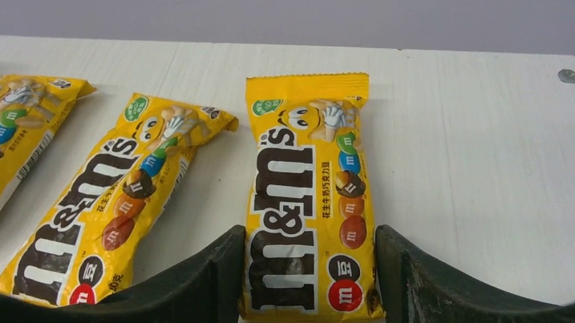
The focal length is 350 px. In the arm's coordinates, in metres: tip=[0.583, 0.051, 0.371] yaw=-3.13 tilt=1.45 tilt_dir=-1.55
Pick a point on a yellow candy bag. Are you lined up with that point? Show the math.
Yellow candy bag: at (309, 252)
Going straight down, the gripper lands at: (311, 231)
Error right in the picture ~ 0.000 m
Error up in the picture ~ -0.017 m
Picture right, in the arm's axes = (cos(yaw), sin(yaw)) = (cos(-3.13), sin(-3.13)) = (-1.000, -0.012)
Picture up, in the arm's axes = (-sin(yaw), cos(yaw)) = (0.012, -1.000)
Move = error right * picture right + error up * picture up = 0.000 * (-1.000, -0.012) + (-0.017) * (0.012, -1.000) = (0.000, 0.017) m
Target = tip + move = (0.583, 0.051) + (0.000, 0.017) = (0.583, 0.068) m
Length of the move = sqrt(0.000**2 + 0.017**2) = 0.017 m
Lined up (within 0.02 m)? 0.017 < 0.02, so yes
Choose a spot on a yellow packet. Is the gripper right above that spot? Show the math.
Yellow packet: at (69, 268)
Going straight down, the gripper lands at: (311, 231)
Error right in the picture ~ -0.093 m
Error up in the picture ~ -0.020 m
Picture right, in the arm's axes = (cos(yaw), sin(yaw)) = (cos(-3.13), sin(-3.13)) = (-1.000, -0.012)
Picture up, in the arm's axes = (-sin(yaw), cos(yaw)) = (0.012, -1.000)
Move = error right * picture right + error up * picture up = -0.093 * (-1.000, -0.012) + (-0.020) * (0.012, -1.000) = (0.093, 0.021) m
Target = tip + move = (0.583, 0.051) + (0.093, 0.021) = (0.676, 0.072) m
Length of the move = sqrt(0.093**2 + 0.021**2) = 0.095 m
Lined up (within 0.02 m)? 0.095 >= 0.02, so no
